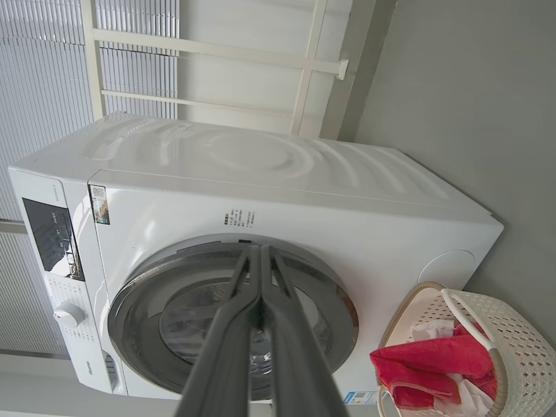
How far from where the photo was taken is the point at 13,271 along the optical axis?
169.7cm

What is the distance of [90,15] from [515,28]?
4.372ft

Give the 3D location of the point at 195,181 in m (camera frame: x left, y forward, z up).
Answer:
(0.133, 0.448, 0.043)

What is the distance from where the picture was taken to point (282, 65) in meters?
1.20

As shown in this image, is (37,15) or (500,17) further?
(37,15)

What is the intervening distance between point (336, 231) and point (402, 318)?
0.856 feet

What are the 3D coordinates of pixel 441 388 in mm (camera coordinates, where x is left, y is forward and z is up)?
(-272, 467, -299)

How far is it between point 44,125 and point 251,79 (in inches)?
42.72

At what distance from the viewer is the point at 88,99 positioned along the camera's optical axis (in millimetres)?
1340

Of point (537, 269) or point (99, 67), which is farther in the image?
point (99, 67)

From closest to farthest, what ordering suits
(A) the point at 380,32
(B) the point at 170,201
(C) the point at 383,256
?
(B) the point at 170,201 → (C) the point at 383,256 → (A) the point at 380,32

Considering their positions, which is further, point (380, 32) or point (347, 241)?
point (380, 32)

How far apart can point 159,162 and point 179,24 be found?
1.02 meters

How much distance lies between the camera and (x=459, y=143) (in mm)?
689

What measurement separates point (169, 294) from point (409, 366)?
44.2 centimetres

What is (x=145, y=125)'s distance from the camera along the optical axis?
2.281 ft

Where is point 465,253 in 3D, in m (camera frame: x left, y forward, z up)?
(-0.335, 0.533, -0.081)

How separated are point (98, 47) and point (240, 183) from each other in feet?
3.69

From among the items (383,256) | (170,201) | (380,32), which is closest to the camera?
(170,201)

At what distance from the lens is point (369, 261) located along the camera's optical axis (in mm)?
515

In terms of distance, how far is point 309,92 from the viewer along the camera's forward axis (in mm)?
1380

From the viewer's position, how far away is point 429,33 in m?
0.85

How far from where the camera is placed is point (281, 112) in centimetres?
139.8
